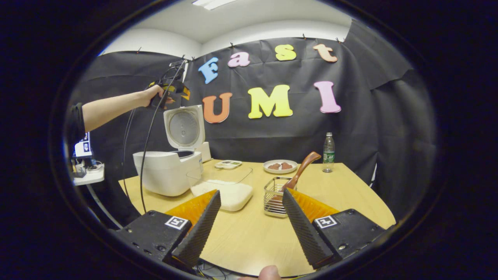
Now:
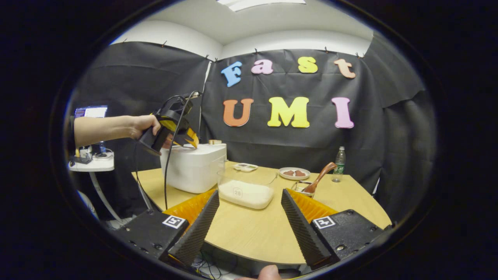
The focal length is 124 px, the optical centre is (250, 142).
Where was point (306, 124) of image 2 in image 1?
[289, 112]
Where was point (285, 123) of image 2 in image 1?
[267, 114]
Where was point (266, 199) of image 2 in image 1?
[242, 199]
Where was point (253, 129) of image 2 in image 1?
[234, 124]
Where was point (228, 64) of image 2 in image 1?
[204, 61]
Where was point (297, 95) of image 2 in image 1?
[276, 84]
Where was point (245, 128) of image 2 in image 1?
[226, 123]
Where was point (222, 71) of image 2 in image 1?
[199, 69]
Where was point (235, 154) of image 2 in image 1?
[219, 151]
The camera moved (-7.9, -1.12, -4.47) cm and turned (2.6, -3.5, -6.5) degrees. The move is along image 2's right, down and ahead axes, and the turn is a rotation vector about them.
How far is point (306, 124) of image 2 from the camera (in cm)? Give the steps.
Same point in image 1: (289, 112)
Lens distortion: too large to triangulate
Depth by eye ~ 92.9 cm
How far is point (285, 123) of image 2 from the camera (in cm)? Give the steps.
Same point in image 1: (267, 114)
Lens distortion: small
With the camera's turn undone = (267, 114) rotated by (-2.6, 3.5, 6.5) degrees = (277, 122)
Shift in x = 277 - 285 = -8 px, too small to triangulate
Depth by eye ~ 100.8 cm
